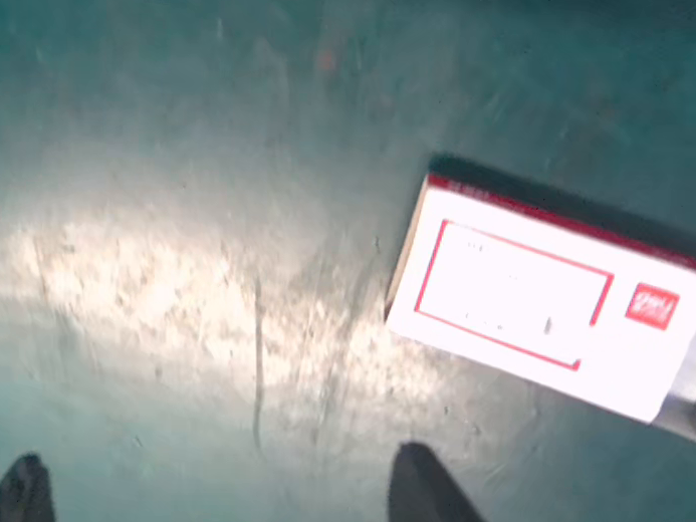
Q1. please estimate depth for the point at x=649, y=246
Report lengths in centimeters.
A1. 19.5 centimeters, roughly.

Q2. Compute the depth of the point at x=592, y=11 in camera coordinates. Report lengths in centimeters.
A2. Close to 17.4 centimeters.

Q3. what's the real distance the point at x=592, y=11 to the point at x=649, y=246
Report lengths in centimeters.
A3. Looks like 5.8 centimeters.

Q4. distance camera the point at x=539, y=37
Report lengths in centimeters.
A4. 17.7 centimeters or so.

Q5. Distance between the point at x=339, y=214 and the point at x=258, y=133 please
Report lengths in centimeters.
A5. ~3.2 centimeters

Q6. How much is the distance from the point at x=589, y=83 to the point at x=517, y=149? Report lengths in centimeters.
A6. Close to 2.3 centimeters.

